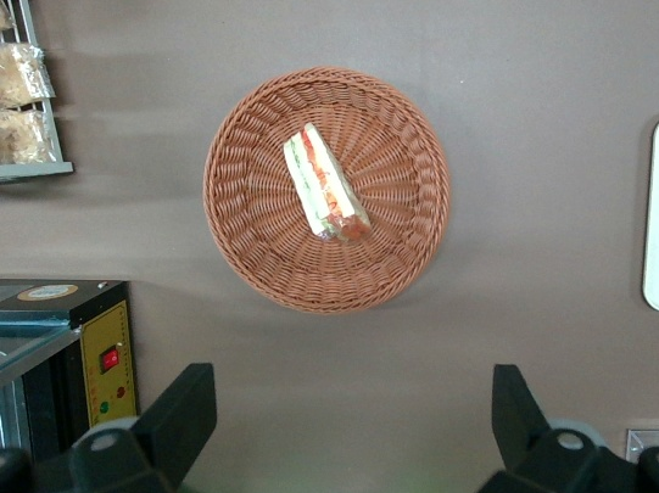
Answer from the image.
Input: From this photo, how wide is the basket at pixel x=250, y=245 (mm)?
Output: 292 millimeters or so.
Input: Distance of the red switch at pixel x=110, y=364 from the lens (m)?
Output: Close to 0.583 meters.
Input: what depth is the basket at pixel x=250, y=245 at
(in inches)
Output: Close to 23.6 inches.
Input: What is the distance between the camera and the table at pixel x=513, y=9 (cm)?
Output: 57.6 centimeters from the camera.
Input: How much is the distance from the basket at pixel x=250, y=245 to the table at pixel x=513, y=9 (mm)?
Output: Roughly 440 millimeters.
